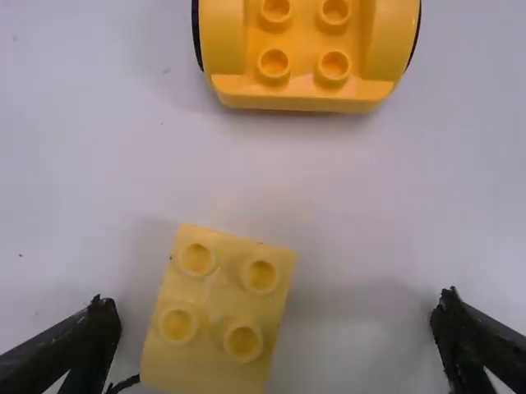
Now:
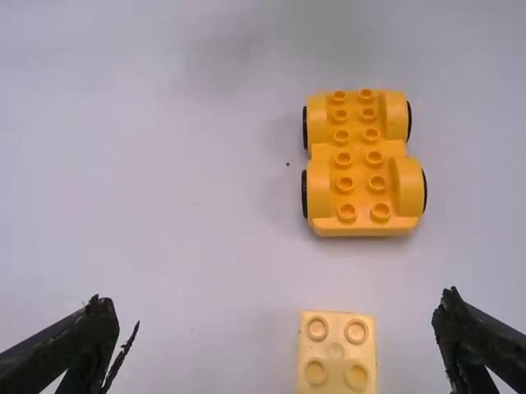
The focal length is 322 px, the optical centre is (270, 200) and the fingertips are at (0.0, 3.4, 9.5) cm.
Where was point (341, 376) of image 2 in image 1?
[218, 337]
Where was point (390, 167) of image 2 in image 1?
out of view
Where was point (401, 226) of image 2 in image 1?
[363, 98]
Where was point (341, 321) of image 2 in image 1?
[236, 256]
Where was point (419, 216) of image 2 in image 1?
[397, 79]
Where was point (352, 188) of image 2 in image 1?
[289, 19]
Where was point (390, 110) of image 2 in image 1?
out of view
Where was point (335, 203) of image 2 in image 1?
[254, 46]
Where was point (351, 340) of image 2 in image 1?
[246, 286]
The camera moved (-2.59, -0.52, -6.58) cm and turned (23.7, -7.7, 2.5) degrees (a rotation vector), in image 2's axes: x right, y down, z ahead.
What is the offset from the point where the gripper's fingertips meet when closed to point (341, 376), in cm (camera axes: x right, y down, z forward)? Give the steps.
Same point in image 1: (218, 337)
Lens distortion: small
With the camera's turn undone = (218, 337) rotated by (-23.7, 7.7, -2.5) degrees = (264, 540)
Disparity in y = 540 - 376 = 164 px
Pixels from centre = 540 - 200 = 340 px
Depth = (focal length · move down - pixels from centre · move ahead) / disparity = (322 · (-0.52) - 340 · (-6.58)) / 164 = (-167.44 - (-2237.2)) / 164 = 2069.76 / 164 = 12.6 cm
Right of the camera = (x - centre x) · depth / focal length = (341 - 270) · 12.6 / 322 = 2.8 cm
Down from the camera = (y - centre y) · depth / focal length = (376 - 200) · 12.6 / 322 = 6.9 cm
Offset = (right, down, depth) - fingertips = (2.8, 6.9, 12.6) - (0.0, 3.4, 9.5) = (2.8, 3.5, 3.1) cm
Between the fingers? no
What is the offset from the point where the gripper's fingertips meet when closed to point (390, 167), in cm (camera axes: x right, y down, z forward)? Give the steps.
Same point in image 1: out of view, so can't triangulate
Depth ≈ 16.5 cm
Right of the camera = (x - centre x) · depth / focal length = (390 - 270) · 16.5 / 322 = 6.1 cm
Down from the camera = (y - centre y) · depth / focal length = (167 - 200) · 16.5 / 322 = -1.7 cm
Offset = (right, down, depth) - fingertips = (6.1, -1.7, 16.5) - (0.0, 3.4, 9.5) = (6.1, -5.1, 7.0) cm
Between the fingers? no
